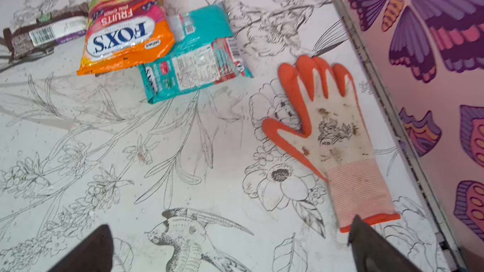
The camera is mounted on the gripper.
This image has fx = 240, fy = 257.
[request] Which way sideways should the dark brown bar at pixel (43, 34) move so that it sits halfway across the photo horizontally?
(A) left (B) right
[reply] B
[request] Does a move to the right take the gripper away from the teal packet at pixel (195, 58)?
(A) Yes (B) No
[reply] A
